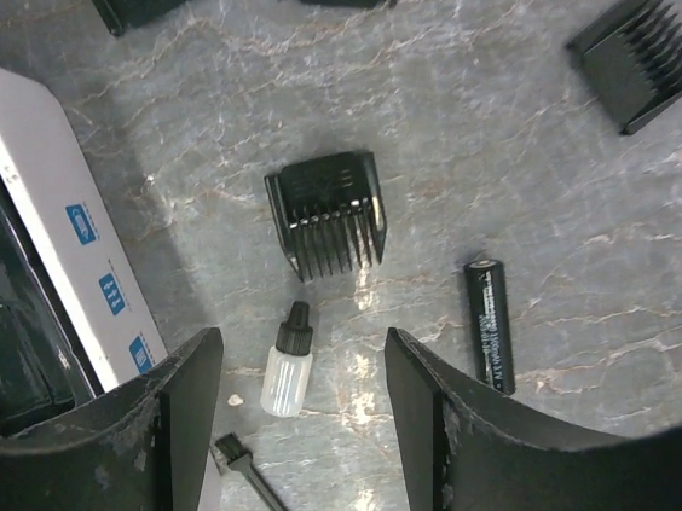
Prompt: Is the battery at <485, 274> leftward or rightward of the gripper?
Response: Right.

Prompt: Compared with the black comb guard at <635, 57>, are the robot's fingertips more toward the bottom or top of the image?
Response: Bottom.

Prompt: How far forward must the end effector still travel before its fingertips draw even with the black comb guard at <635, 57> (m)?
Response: 0.121 meters.

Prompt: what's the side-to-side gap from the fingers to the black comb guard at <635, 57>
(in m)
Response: Right: 0.144 meters.

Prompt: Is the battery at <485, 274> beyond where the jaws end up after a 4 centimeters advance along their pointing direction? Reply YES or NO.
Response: YES.

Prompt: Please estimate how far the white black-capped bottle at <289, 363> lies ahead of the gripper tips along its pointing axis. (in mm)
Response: 29 millimeters.

